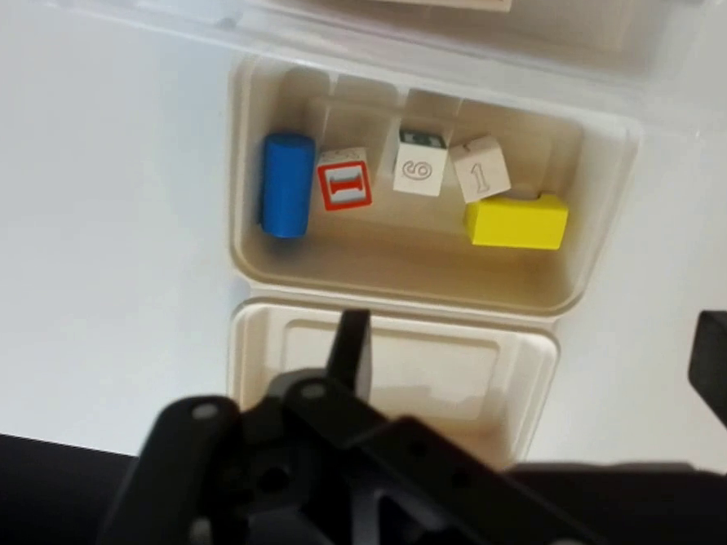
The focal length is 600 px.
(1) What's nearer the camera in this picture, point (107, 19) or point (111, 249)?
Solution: Point (107, 19).
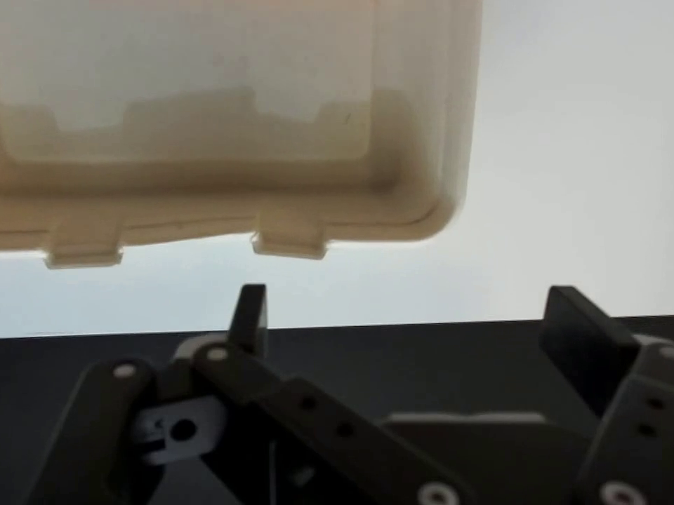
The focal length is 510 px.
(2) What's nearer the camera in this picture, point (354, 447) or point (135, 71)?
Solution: Point (354, 447).
